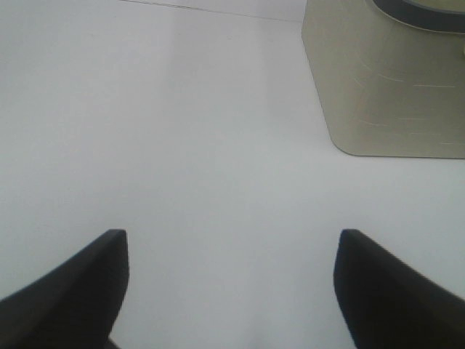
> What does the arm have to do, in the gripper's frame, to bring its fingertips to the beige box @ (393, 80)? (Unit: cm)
16.3 cm to the right; 1.9 cm up; 26.0 cm forward
